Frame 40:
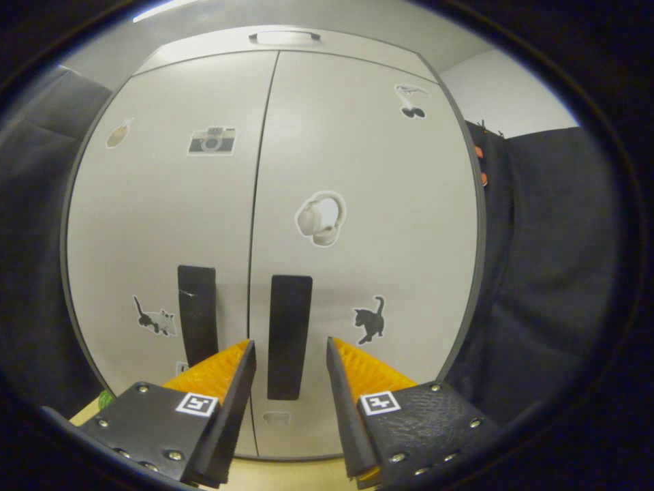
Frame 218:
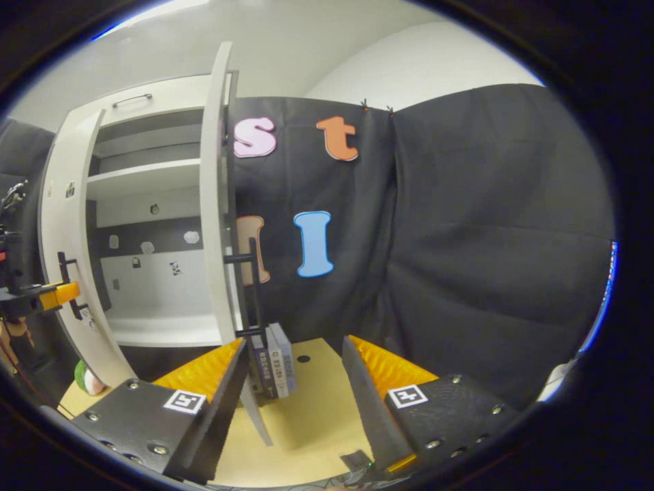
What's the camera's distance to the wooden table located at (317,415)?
The distance between the camera and the wooden table located at (317,415) comes out to 51.3 cm.
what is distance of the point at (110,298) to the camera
The point at (110,298) is at a depth of 47.7 cm.
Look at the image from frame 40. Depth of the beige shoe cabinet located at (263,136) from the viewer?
The estimated depth of the beige shoe cabinet located at (263,136) from the camera is 17.6 cm.
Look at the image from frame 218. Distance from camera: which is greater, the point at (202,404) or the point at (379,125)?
Looking at the point at (202,404) and the point at (379,125), the one further back is the point at (379,125).
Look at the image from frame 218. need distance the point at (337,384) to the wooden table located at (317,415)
Between the point at (337,384) and the wooden table located at (317,415), the distance is 19.4 cm.
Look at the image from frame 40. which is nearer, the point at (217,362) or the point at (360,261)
Weighing the point at (217,362) against the point at (360,261) for camera distance, the nearer is the point at (217,362).
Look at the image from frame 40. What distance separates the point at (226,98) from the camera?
Looking through the camera, the point at (226,98) is about 16.8 cm away.
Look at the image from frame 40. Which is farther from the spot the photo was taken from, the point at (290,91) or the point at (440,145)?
Between the point at (440,145) and the point at (290,91), the one that lies farther from the camera is the point at (440,145).
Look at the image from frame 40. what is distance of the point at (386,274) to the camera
The range from the camera to the point at (386,274) is 19.9 cm.
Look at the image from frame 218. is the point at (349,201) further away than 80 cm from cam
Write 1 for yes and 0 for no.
1
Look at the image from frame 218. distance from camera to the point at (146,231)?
The point at (146,231) has a depth from the camera of 54.7 cm.
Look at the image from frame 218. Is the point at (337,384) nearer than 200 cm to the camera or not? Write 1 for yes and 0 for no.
1
